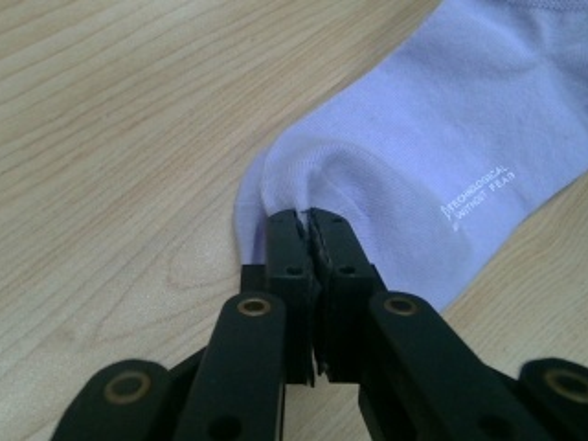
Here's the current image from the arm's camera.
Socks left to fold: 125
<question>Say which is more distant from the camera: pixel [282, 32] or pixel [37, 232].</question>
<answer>pixel [282, 32]</answer>
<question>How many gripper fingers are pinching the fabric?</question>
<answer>Two fingers</answer>
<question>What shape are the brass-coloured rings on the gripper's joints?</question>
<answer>The brass-coloured rings are round.</answer>
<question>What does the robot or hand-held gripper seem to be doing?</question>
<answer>It seems to be gripping a sock by its toe end, perhaps to fold or move it.</answer>
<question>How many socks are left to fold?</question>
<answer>125 socks</answer>
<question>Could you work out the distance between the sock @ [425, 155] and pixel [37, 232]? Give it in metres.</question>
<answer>approximately 0.139 metres</answer>
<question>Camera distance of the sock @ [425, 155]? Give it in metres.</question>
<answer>approximately 0.153 metres</answer>
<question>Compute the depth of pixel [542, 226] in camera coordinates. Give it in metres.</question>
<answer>approximately 0.165 metres</answer>
